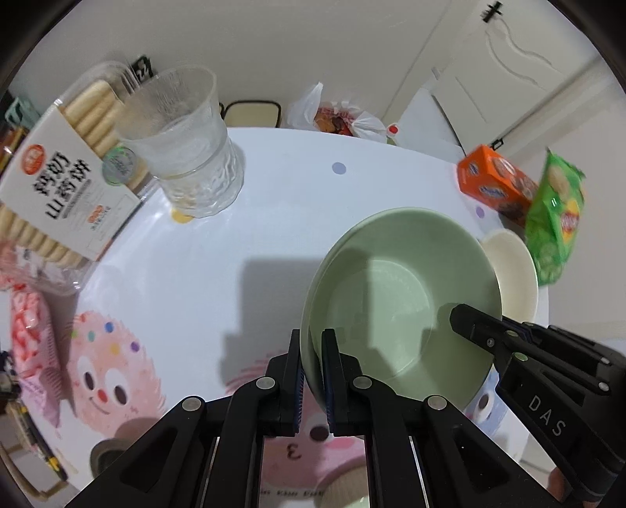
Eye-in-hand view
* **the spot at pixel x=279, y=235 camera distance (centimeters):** 20.8
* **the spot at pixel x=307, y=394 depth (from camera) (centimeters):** 19.1
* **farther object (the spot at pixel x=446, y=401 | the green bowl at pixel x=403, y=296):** green bowl at pixel x=403, y=296
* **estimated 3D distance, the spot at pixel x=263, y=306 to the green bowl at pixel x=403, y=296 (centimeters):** 11.2
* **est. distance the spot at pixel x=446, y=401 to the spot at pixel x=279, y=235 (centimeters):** 18.1
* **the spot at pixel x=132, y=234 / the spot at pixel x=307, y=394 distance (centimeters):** 22.8
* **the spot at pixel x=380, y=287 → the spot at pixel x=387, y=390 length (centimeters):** 8.4
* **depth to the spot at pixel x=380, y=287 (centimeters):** 14.6
